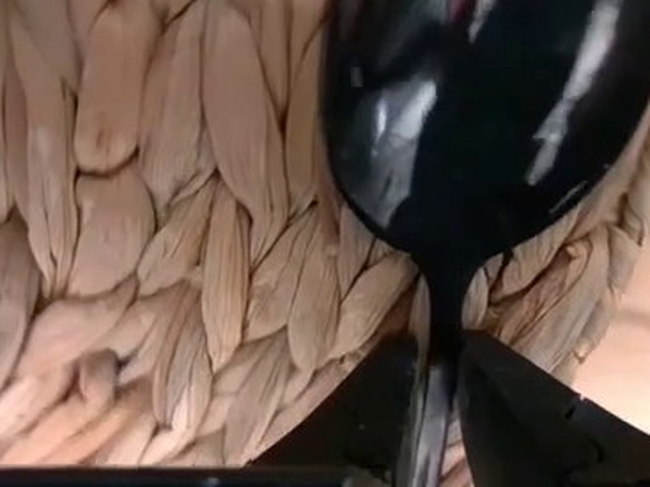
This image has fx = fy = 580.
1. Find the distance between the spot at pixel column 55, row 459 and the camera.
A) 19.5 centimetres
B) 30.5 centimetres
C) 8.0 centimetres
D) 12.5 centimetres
D
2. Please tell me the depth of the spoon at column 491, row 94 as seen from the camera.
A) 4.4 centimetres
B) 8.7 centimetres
B
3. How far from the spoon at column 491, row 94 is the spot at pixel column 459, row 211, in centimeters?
2.0 centimetres.
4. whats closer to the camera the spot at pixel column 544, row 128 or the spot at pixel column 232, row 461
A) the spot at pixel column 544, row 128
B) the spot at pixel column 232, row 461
A
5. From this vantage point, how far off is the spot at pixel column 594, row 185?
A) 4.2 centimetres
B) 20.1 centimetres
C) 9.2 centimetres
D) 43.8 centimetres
C
